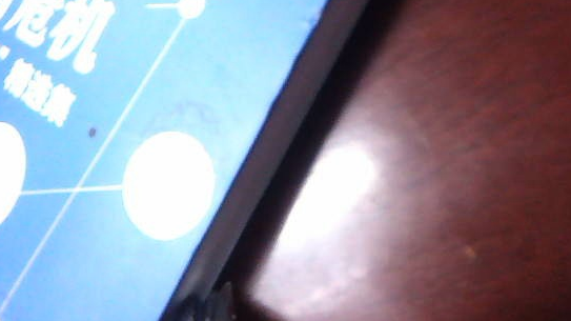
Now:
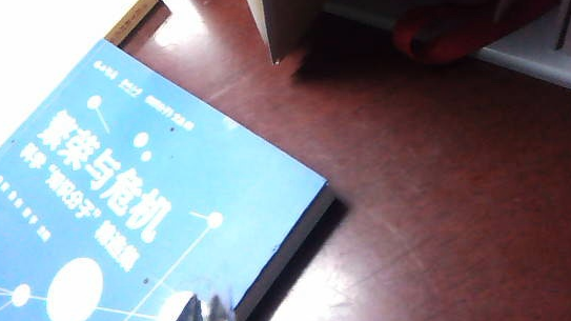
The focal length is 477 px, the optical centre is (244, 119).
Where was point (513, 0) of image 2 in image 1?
out of view
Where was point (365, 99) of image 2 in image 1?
out of view
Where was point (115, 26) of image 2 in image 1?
out of view
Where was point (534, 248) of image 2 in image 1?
out of view
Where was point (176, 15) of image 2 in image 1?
out of view
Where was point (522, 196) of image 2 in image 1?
out of view
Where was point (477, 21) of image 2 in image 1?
out of view
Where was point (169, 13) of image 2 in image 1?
out of view
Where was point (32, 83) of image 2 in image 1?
out of view
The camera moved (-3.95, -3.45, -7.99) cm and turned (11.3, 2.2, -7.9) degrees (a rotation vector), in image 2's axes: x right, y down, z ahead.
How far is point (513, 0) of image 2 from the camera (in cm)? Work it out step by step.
In image 1: out of view, so can't triangulate
Estimated depth ≈ 20.0 cm
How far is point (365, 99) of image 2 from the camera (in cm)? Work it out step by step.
In image 1: out of view, so can't triangulate
Estimated depth ≈ 22.2 cm
